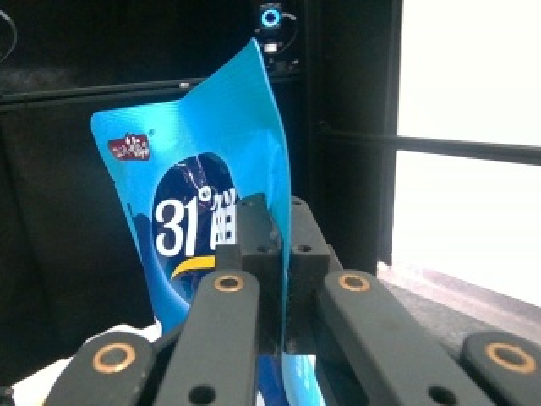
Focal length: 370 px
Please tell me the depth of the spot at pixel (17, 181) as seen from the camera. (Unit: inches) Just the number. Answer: 37.5
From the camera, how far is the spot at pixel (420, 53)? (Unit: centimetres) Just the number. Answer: 160.3
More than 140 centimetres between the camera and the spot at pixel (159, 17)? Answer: no
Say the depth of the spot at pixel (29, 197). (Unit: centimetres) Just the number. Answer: 98.0
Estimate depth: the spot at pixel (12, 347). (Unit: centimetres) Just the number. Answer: 104.0
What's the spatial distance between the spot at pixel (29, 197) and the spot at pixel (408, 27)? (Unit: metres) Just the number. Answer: 1.584
